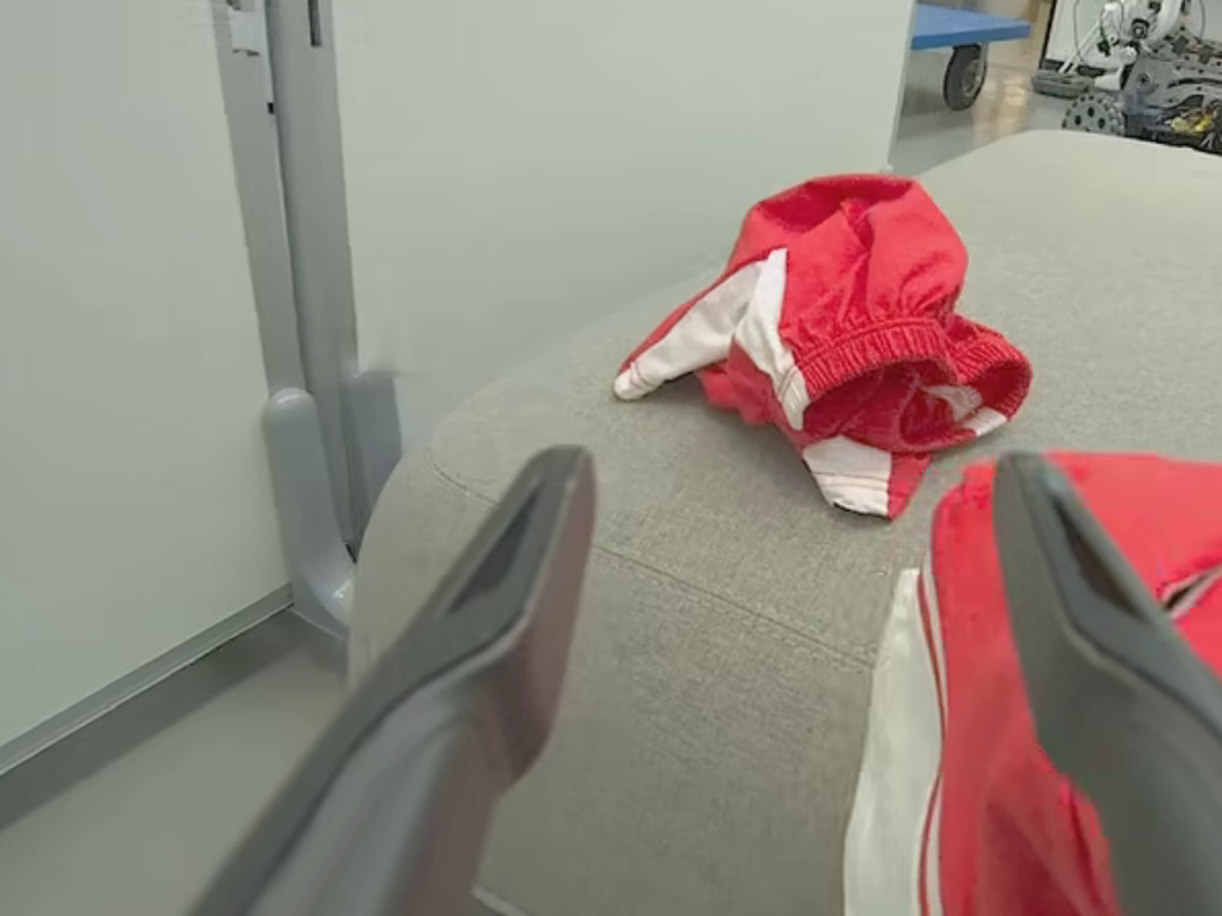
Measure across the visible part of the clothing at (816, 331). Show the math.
True size ≈ 13.1 cm
Endpoints: (730, 260), (953, 444)
Apparent size = √((953 - 730)² + (444 - 260)²) = 289 px
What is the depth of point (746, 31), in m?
1.033
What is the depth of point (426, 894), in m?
0.067
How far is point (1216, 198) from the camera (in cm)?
93.3
